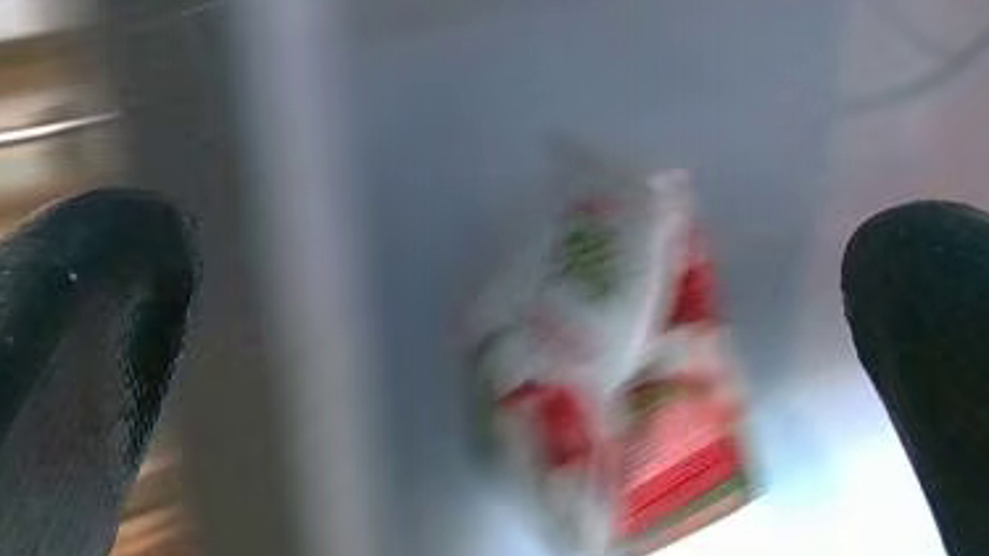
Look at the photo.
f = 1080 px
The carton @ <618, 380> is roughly 84 millimetres across.
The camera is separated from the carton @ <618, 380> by 320 millimetres.
